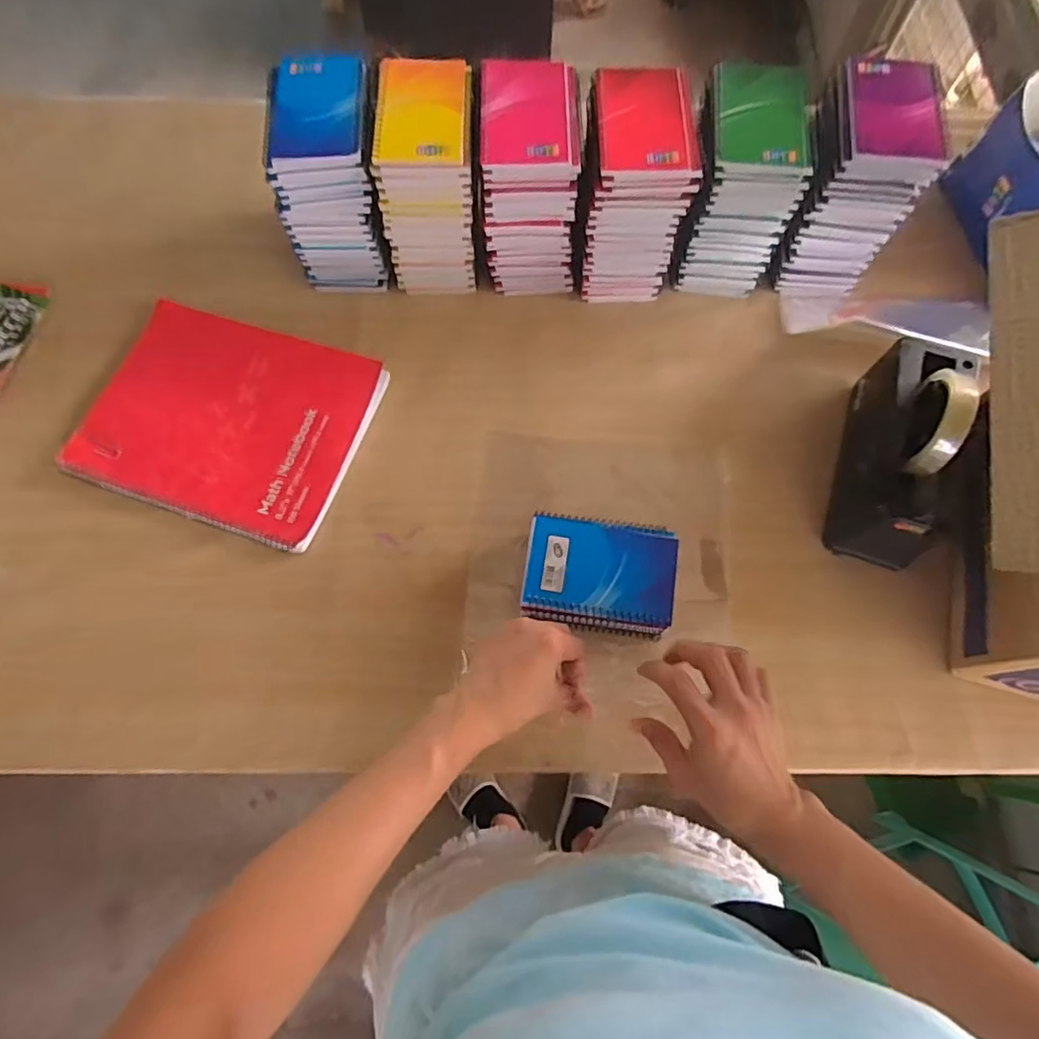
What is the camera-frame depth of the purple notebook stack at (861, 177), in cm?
63.2
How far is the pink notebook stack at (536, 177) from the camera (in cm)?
62.3
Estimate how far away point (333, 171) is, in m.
0.574
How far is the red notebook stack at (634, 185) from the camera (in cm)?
61.7
